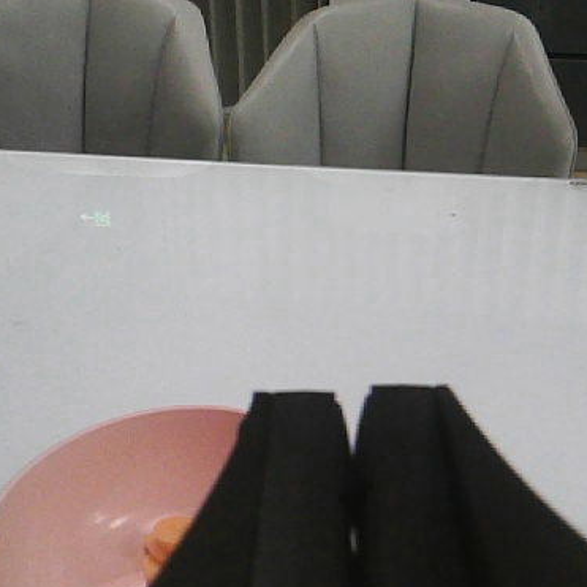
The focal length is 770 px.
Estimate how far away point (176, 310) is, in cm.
59.3
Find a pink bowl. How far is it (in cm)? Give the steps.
Position in the image: (62, 533)
Edges: (67, 440), (141, 552)
Apparent size = sqrt((141 - 67)**2 + (552 - 440)**2) = 134 px
Real size ~ 6.4 cm
Distance = focal length * real size / apparent size = 770 * 6.4 / 134 = 36.8 cm
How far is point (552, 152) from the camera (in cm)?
103.0
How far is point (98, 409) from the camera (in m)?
0.475
